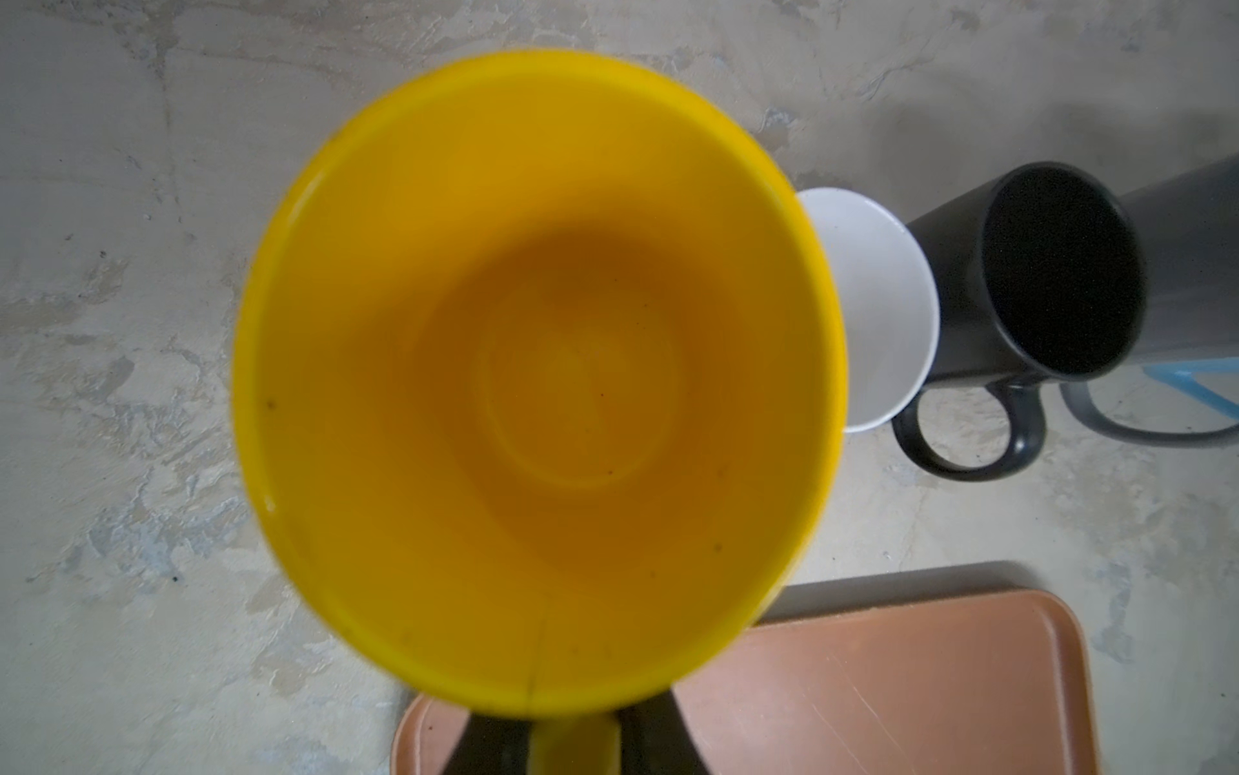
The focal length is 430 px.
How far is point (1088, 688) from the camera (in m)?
0.25
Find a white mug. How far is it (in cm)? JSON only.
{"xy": [879, 267], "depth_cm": 18.1}
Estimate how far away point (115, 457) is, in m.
0.20
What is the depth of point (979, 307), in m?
0.16
